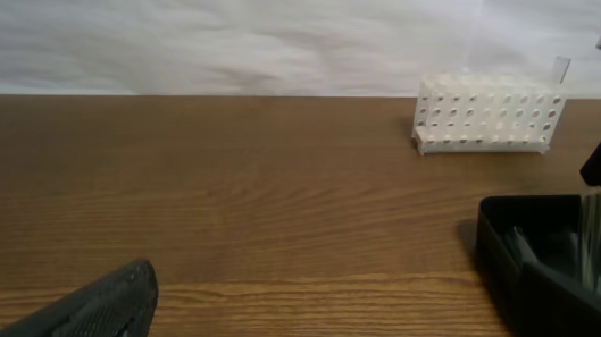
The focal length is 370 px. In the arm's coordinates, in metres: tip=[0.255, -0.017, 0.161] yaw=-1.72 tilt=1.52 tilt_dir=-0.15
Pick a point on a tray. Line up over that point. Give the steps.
Tray: pixel (511, 254)
Going straight down, the gripper lands: below the picture
Offset right in the picture ≈ 0.134 m
Offset up in the picture ≈ 0.146 m
Picture right, in the arm's axes = (cos(yaw), sin(yaw)) = (cos(-1.72), sin(-1.72)) = (-0.149, -0.989)
Picture up, in the arm's axes = (-sin(yaw), cos(yaw)) = (0.989, -0.149)
Move = offset right × picture right + offset up × picture up = 0.134 × (-0.149, -0.989) + 0.146 × (0.989, -0.149) = (0.124, -0.154) m
Goal = tip + move = (0.255, -0.017) + (0.124, -0.154) = (0.379, -0.171) m
Length of the move = √(0.124² + (-0.154)²) = 0.198 m
Lined up before the move (within 0.02 m)? 0.198 ≥ 0.02, so no
